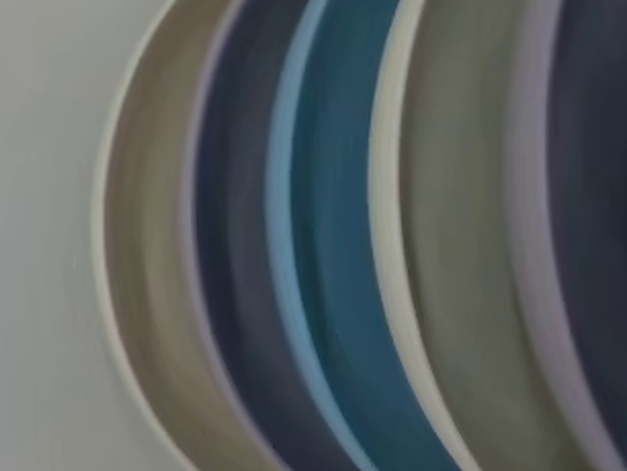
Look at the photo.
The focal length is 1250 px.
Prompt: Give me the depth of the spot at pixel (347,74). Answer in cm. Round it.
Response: 25 centimetres, roughly.

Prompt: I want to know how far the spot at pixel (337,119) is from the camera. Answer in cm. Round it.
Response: The depth is 25 centimetres.

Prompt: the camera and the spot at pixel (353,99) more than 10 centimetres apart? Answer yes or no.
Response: Yes.

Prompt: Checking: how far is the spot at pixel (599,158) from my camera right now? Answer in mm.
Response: Maybe 210 millimetres.

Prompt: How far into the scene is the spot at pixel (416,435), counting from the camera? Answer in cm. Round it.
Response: About 26 centimetres from the camera.

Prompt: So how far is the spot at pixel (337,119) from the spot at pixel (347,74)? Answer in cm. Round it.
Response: roughly 1 centimetre

